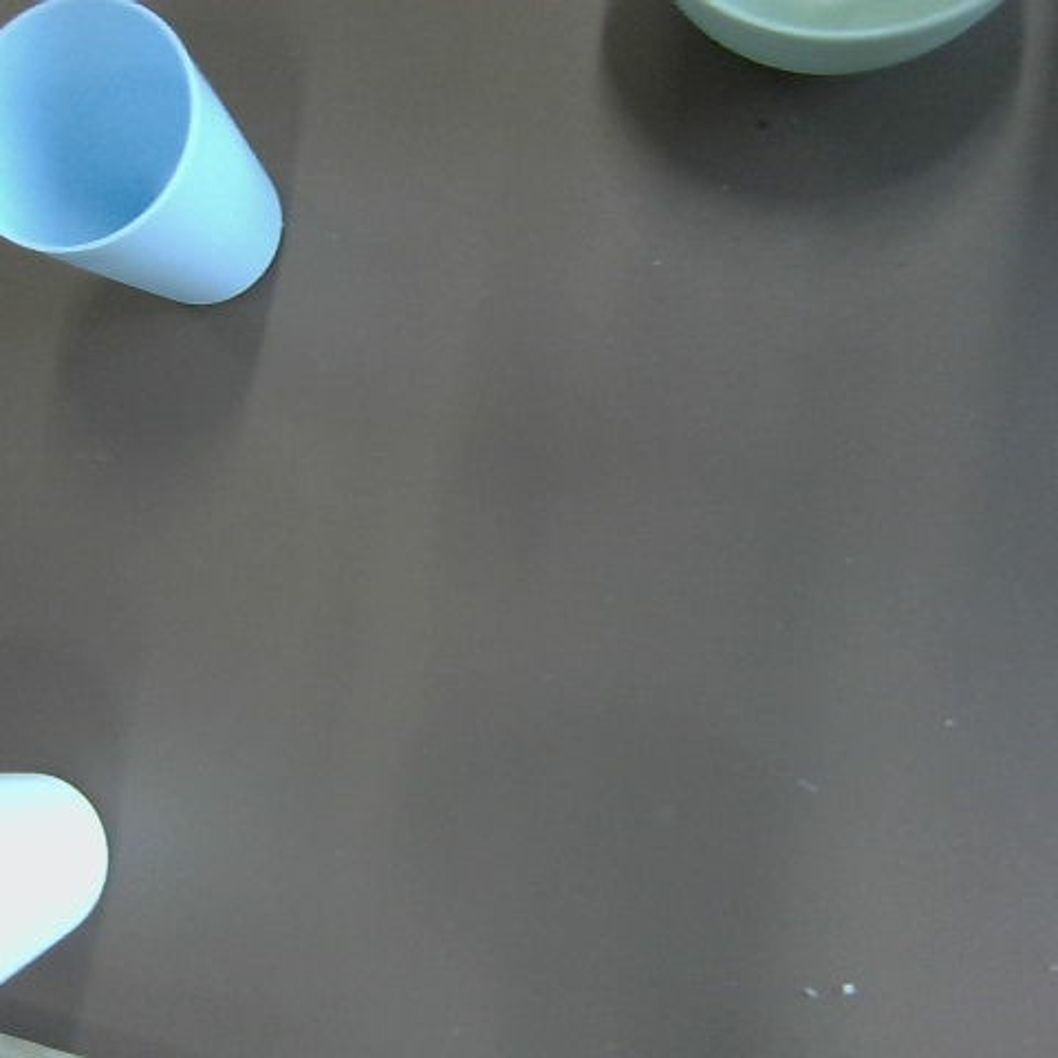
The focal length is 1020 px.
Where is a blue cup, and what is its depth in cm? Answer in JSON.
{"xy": [111, 153], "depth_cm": 34.1}
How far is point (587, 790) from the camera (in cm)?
32.4
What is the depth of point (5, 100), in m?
0.308
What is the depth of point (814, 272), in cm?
32.8
